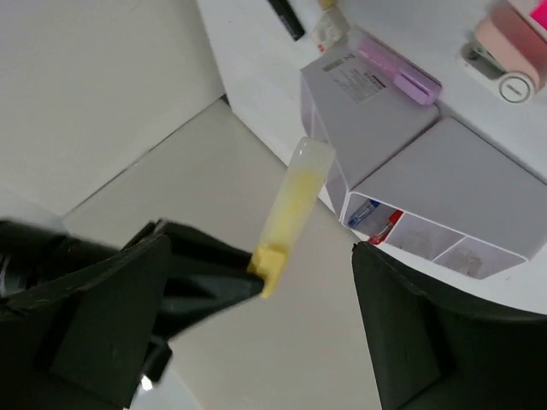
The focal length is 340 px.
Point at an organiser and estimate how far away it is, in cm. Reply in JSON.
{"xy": [473, 207], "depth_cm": 29.4}
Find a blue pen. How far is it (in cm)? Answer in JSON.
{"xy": [367, 208], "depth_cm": 37.9}
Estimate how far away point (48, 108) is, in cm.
68.2
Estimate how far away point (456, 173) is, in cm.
30.8
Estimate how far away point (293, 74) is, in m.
0.545
